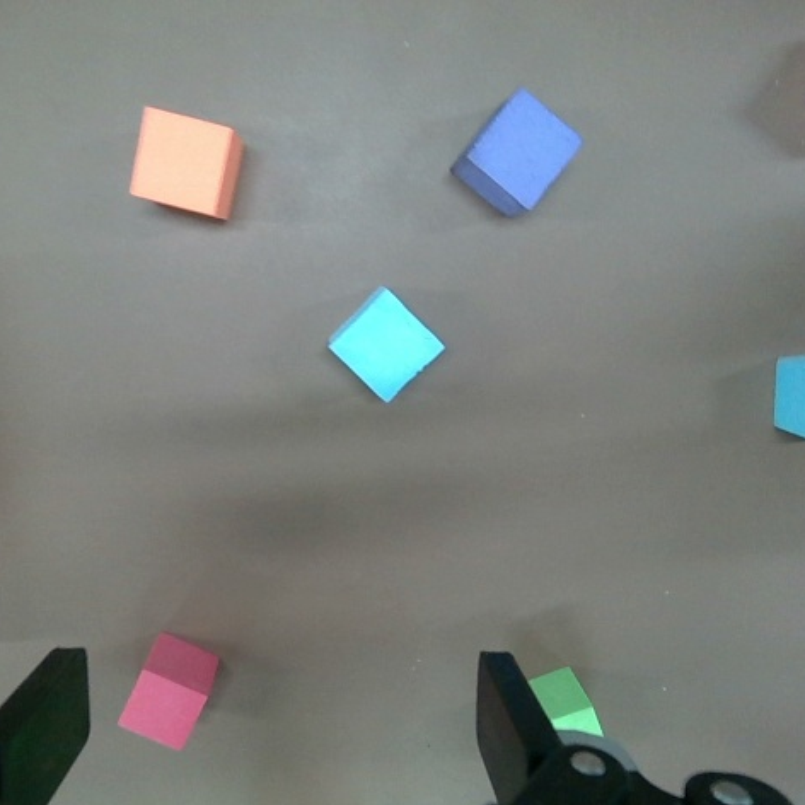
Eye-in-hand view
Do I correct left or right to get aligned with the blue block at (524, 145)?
Right.

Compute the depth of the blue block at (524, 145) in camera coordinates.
449 millimetres.

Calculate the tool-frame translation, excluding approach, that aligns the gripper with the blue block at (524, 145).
Right 144 millimetres and up 221 millimetres.

